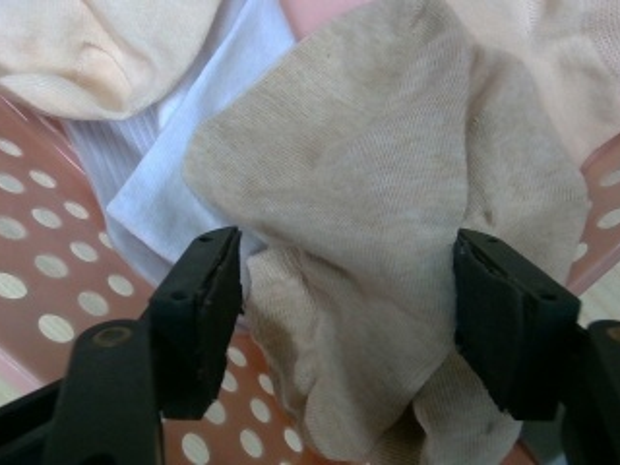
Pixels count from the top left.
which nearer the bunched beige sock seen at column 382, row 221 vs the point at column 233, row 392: bunched beige sock seen at column 382, row 221
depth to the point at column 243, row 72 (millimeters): 130
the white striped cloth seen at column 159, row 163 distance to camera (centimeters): 12.4
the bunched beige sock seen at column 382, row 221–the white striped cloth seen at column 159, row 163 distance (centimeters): 6.9
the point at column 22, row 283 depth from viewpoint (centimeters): 10.3
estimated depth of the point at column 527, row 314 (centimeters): 7.0
